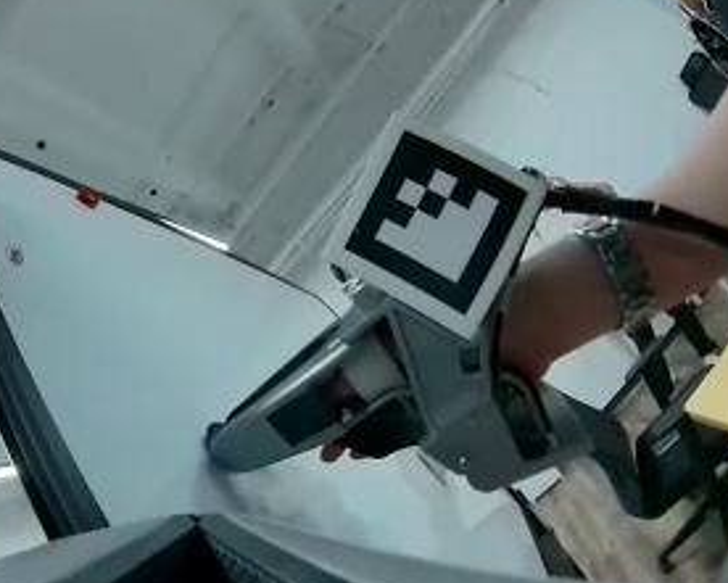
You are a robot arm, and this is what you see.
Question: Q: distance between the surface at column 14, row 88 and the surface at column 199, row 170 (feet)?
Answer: That's roughly 5.6 ft.

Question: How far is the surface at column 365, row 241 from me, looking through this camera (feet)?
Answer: Roughly 0.5 ft.

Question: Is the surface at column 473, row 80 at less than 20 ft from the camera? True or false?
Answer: true

